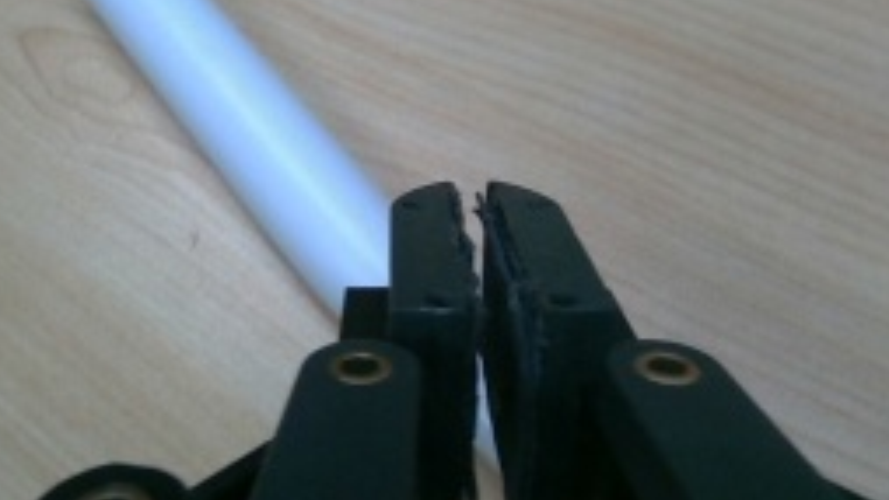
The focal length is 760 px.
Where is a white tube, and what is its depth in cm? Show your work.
Position in the image: (225, 106)
Opposite edges: (187, 131), (272, 64)
Apparent size = √((272 − 187)² + (131 − 64)²) = 108 px
Physical size ≈ 2.5 cm
Distance from the camera = focal length × physical size ÷ apparent size = 760 × 2.5 ÷ 108 = 17.6 cm
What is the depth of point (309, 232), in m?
0.159
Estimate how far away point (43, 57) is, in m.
0.211
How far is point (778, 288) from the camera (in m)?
0.155
